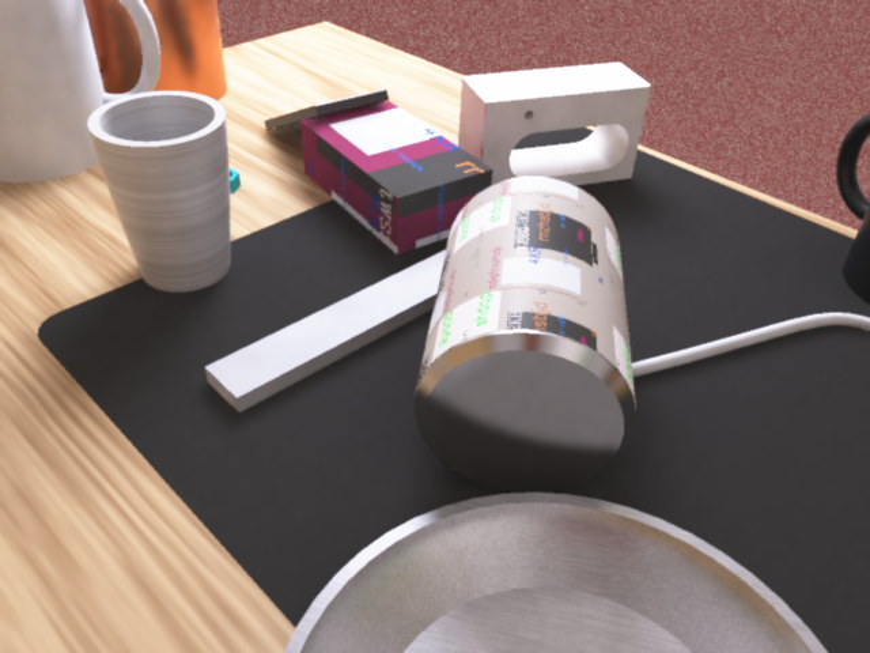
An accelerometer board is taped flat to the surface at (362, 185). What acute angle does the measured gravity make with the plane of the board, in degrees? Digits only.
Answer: 0
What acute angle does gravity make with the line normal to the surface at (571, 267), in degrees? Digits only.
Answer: 19
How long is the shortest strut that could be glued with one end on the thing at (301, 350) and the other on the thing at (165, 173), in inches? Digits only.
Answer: 2.3
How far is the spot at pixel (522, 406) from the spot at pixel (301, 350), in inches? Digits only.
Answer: 4.5
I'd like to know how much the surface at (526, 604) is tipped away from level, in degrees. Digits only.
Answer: 0
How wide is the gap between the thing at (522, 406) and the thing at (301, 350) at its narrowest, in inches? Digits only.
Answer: 0.5
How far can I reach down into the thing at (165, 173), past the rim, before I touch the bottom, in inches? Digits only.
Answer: 2.9
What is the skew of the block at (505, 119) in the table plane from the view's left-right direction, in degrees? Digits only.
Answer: 18
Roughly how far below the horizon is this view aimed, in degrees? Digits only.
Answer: 39
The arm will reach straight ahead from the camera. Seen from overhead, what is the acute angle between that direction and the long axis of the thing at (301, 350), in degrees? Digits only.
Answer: 45
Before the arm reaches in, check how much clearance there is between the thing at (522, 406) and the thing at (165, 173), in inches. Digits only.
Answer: 4.1
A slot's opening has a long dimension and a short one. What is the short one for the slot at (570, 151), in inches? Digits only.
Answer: 1.1
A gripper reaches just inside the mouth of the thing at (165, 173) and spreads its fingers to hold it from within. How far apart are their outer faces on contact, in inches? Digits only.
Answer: 1.9
